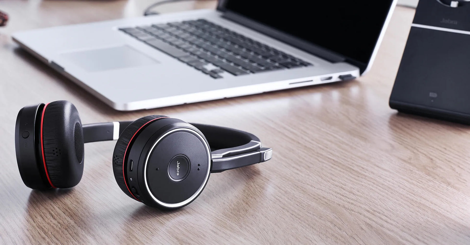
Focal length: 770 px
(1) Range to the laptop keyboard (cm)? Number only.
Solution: 90.2
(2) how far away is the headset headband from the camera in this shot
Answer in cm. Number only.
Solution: 63.8
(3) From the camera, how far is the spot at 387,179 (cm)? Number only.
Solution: 61.8
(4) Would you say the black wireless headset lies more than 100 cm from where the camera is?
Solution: No
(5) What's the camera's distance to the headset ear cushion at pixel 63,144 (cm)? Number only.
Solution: 54.7
